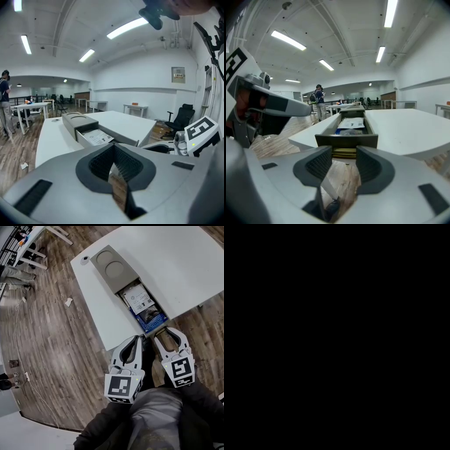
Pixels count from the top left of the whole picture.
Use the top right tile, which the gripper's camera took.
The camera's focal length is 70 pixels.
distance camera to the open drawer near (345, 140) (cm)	11.0
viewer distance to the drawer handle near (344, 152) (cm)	10.8
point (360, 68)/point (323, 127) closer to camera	point (323, 127)
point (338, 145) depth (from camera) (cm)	11.4
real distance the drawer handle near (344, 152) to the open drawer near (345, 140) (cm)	2.3
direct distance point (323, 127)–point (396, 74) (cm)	532.3
